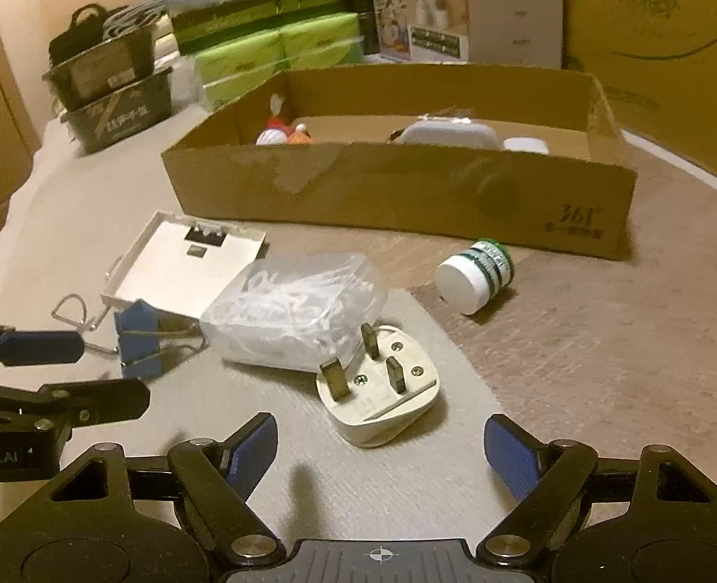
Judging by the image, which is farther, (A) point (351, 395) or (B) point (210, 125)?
(B) point (210, 125)

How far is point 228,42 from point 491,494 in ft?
2.158

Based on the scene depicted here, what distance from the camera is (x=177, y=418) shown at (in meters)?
0.201

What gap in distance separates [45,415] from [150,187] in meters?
0.358

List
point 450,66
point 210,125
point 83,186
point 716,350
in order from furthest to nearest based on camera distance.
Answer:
point 83,186
point 450,66
point 210,125
point 716,350

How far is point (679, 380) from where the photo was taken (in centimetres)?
16.8

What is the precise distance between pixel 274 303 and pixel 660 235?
259mm

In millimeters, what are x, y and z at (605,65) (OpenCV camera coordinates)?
(257, -247, 361)

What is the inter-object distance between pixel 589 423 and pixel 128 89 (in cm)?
70.2

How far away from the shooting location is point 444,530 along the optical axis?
0.145 meters

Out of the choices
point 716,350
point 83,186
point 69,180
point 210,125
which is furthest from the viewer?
point 69,180

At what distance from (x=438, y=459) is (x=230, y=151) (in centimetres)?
23.2

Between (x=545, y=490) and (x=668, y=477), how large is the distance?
1.18 inches

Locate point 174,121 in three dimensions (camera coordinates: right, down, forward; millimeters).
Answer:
(-286, -264, 591)

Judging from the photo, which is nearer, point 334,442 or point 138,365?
point 334,442

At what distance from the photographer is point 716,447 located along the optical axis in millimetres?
136

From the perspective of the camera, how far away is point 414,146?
9.19 inches

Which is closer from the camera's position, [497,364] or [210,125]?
[497,364]

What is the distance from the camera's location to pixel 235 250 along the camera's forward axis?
28.4 cm

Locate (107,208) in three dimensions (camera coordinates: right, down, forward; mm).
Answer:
(-272, -93, 406)

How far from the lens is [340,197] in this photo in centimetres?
27.7

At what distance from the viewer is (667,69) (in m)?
0.294

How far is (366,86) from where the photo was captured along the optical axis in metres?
0.422
